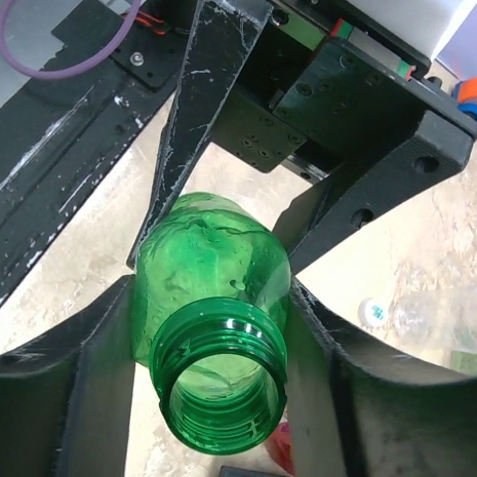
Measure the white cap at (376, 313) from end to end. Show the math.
Real span: about 3.3 cm
Endpoints: (359, 313), (388, 313)
Apparent span = 388 - 359 = 29 px
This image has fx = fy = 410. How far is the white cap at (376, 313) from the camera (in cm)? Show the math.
Depth = focal length * real span / apparent span = 410 * 3.3 / 29 = 46.7 cm
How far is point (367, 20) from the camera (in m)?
0.129
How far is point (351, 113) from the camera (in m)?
0.148
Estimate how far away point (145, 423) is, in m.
0.074
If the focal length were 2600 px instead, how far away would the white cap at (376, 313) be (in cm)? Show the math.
Depth = focal length * real span / apparent span = 2600 * 3.3 / 29 = 295.9 cm
